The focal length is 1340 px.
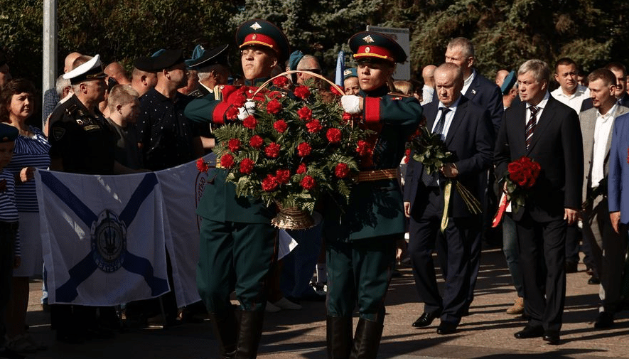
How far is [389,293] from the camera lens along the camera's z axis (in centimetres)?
1344

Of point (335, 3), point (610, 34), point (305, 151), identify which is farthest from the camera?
point (610, 34)

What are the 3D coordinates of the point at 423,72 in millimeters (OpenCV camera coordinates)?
(1223, -1191, 15054)

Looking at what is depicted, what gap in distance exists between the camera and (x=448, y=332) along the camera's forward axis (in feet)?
35.1

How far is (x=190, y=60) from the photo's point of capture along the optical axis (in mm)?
11251

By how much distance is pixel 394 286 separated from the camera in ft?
46.1

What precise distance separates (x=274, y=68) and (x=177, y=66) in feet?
5.23

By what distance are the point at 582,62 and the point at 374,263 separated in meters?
39.4

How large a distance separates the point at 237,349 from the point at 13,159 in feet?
8.47

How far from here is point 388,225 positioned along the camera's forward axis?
7.64 m

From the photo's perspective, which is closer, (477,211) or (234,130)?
(234,130)

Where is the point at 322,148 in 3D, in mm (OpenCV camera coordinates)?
(44, -175, 7527)

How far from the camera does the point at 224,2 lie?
40847 mm

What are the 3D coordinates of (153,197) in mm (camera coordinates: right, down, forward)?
(-1287, 142, 10703)

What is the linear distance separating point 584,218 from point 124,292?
445 cm

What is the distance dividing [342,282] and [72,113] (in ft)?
10.4

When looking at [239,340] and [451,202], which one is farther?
[451,202]

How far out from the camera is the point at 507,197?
10799mm

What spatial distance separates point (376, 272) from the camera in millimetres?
7714

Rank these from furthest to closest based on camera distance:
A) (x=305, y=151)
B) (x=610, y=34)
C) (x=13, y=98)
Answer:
(x=610, y=34) > (x=13, y=98) > (x=305, y=151)

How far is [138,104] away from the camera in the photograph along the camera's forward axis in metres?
10.6

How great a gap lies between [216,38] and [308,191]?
3265 centimetres

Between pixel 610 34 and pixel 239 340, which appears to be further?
pixel 610 34
